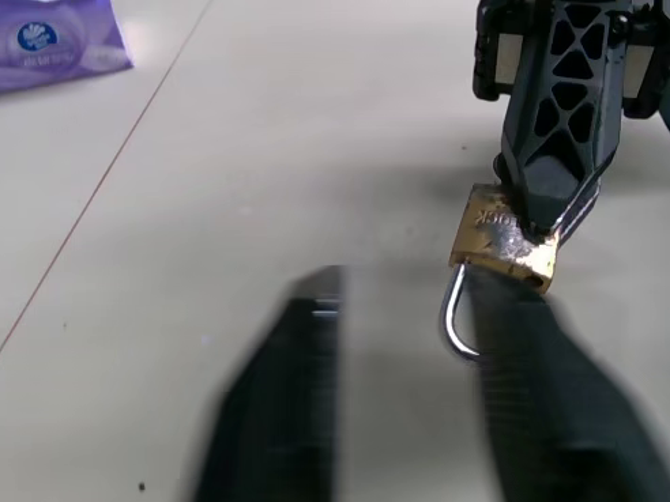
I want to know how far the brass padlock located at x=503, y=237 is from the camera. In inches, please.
4.7
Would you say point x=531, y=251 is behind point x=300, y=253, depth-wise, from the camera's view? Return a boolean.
False
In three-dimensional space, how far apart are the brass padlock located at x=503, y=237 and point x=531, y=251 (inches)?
0.3
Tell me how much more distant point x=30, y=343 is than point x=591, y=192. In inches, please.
5.1
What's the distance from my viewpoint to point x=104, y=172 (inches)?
13.6
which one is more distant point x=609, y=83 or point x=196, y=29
point x=196, y=29
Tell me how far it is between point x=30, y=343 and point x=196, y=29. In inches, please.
13.0
